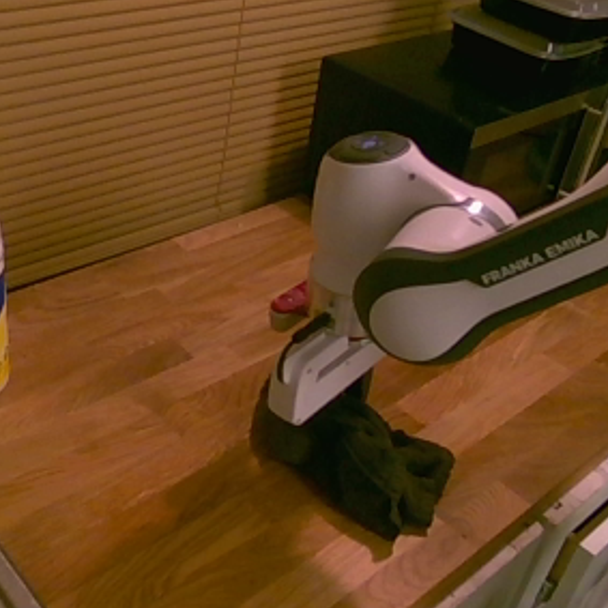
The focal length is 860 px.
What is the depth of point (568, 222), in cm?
56.3
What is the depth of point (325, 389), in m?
0.82
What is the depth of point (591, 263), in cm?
56.7
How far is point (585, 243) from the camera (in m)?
0.56
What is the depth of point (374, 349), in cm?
85.6
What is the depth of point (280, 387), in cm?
80.3
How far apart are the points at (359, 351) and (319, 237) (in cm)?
13.8
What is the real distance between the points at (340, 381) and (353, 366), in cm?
2.1
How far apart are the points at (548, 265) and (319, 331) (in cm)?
25.3
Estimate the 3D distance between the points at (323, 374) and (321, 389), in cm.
1.6
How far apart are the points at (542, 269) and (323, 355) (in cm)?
24.6
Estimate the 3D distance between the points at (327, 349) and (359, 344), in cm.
6.1
